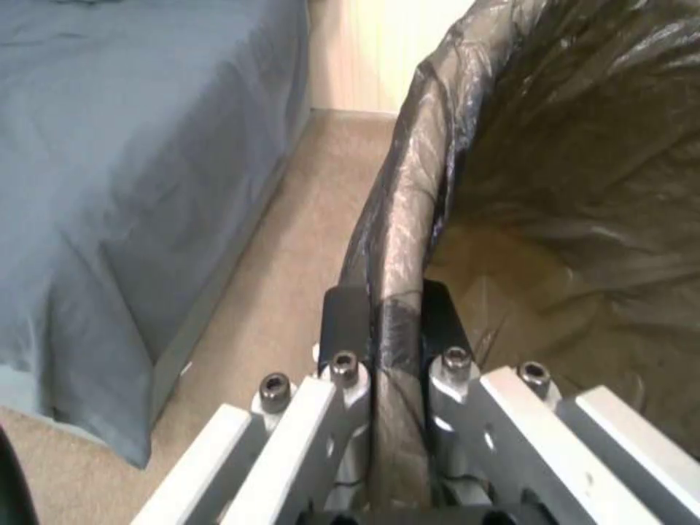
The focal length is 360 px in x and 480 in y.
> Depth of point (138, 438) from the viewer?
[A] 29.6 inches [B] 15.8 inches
[B]
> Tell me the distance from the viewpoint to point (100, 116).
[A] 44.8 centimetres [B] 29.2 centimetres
[A]
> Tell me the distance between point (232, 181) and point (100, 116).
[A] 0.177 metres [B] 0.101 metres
[A]
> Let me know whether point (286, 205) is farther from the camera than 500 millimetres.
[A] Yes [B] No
[A]
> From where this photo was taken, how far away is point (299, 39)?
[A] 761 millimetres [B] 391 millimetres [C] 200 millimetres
[A]
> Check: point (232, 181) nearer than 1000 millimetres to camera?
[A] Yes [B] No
[A]
